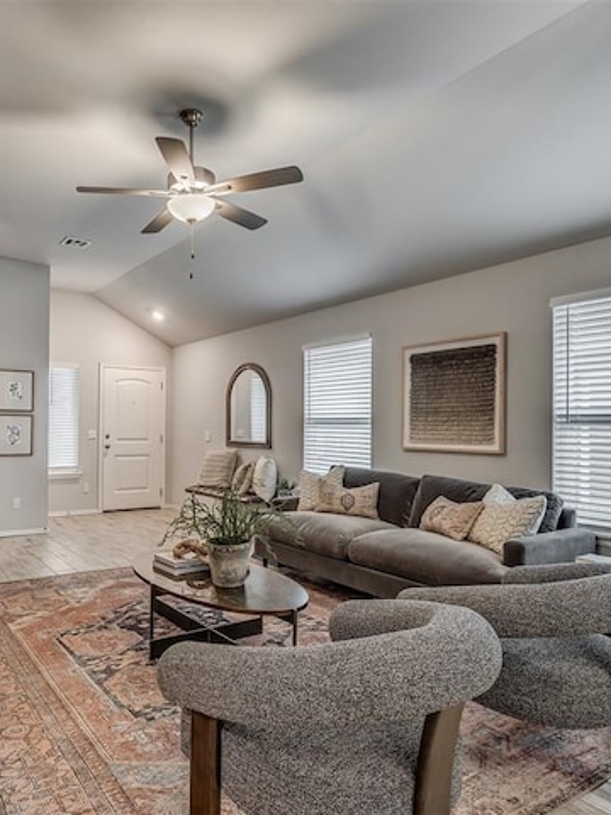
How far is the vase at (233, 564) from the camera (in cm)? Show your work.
Endpoints: (230, 544), (230, 589)
True size: about 22.4 cm
Size in pixels = 589 - 544 = 45 px
Focal length: about 590 px
Depth = focal length * true size / size in pixels = 590 * 22.4 / 45 = 293.7 cm
